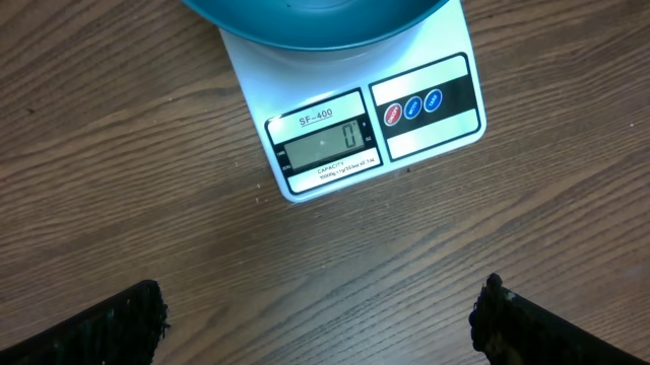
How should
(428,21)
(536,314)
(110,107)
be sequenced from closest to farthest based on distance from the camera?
(536,314)
(428,21)
(110,107)

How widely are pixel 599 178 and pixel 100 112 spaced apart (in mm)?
380

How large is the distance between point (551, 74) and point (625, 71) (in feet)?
0.183

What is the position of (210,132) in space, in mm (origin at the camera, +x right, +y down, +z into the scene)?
(-84, -37, 239)

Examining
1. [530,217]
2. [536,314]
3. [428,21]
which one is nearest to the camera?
[536,314]

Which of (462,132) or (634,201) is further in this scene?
(634,201)

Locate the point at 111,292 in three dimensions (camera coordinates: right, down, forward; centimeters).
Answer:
(-16.7, 8.5, 25.4)

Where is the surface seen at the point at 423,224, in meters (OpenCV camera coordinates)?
(0.075, 0.032, 0.256)

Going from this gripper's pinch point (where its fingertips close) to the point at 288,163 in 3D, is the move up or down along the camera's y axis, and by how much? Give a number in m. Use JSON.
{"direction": "up", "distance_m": 0.047}

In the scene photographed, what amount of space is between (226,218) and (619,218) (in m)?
0.310

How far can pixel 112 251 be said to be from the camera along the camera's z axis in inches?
9.82

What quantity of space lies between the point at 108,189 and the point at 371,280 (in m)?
0.211

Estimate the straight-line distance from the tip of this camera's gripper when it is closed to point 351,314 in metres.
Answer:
0.186

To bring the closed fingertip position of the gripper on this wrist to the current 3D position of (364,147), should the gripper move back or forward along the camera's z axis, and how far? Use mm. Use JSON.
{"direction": "forward", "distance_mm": 132}

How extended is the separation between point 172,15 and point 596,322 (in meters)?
0.411

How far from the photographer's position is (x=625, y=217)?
0.262 metres

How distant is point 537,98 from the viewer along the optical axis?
0.244 metres

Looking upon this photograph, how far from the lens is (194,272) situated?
10.02 inches

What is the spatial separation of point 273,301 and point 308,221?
7.1 cm

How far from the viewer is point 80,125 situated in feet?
0.768

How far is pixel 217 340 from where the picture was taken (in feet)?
0.867

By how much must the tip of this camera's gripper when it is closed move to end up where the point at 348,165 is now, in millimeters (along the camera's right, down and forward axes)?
(17, -46, 135)

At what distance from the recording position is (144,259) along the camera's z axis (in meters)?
0.251

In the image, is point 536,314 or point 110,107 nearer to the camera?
point 536,314

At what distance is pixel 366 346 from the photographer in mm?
270

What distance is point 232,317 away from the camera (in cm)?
26.2

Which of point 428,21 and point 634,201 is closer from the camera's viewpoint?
point 428,21
